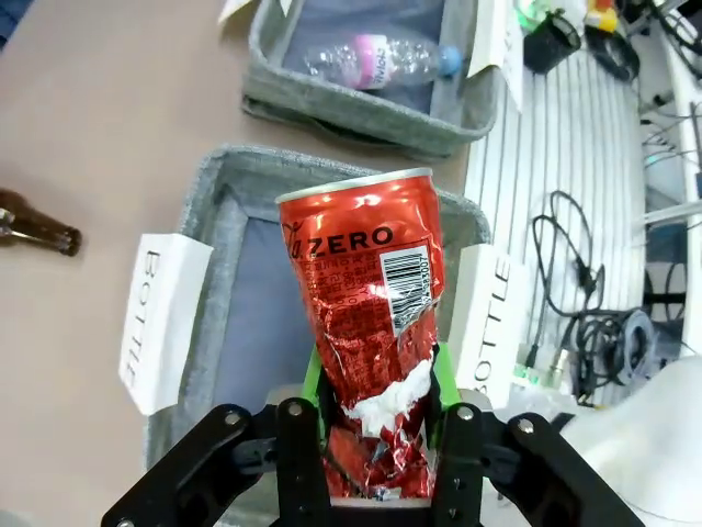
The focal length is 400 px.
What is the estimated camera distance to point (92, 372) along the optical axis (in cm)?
31.3

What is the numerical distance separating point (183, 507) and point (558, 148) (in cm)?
68.4

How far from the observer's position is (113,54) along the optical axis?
13.01 inches

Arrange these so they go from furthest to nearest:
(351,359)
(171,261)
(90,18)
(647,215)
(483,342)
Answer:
(647,215) > (90,18) > (483,342) > (171,261) > (351,359)

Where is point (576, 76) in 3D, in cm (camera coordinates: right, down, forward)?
(43.3, -37.0, 61.4)

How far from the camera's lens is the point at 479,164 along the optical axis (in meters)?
0.53

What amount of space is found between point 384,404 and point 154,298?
200mm

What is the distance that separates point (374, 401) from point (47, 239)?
33.6 centimetres

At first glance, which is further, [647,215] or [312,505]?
[647,215]

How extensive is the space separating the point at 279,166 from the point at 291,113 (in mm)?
98

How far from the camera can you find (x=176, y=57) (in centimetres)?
34.6

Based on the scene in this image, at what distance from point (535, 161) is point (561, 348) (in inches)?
11.49

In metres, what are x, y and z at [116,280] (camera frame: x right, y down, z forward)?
(-0.217, 0.010, 0.325)

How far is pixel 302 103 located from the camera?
12.58 inches

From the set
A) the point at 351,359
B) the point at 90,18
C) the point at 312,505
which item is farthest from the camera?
the point at 90,18

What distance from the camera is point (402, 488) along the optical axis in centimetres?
11.9

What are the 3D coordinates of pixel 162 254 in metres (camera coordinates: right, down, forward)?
(-0.130, -0.011, 0.255)

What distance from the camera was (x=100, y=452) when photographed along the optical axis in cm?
30.7

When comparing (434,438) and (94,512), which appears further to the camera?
(94,512)

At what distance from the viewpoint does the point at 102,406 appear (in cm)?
31.2

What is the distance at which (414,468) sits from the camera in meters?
0.12

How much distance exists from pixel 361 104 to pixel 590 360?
543mm

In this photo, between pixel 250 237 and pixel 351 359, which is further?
pixel 250 237
